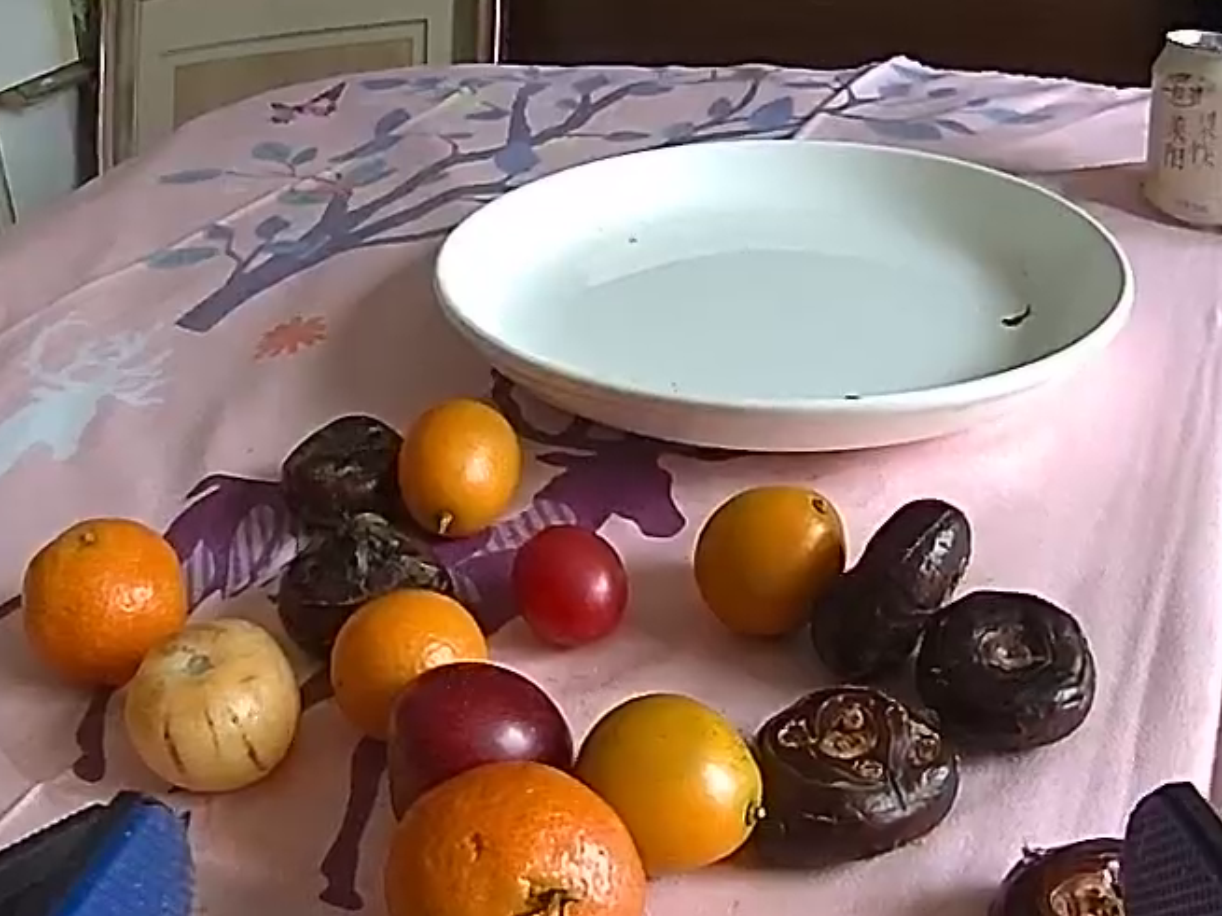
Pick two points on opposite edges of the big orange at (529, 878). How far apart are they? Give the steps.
Real size: about 4.4 cm
Edge pixels: (387, 869), (644, 886)
Apparent size = sqrt((644 - 387)^2 + (886 - 869)^2) = 258 px
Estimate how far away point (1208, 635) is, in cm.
27.0
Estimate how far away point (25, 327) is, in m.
0.476
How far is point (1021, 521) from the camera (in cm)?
32.2
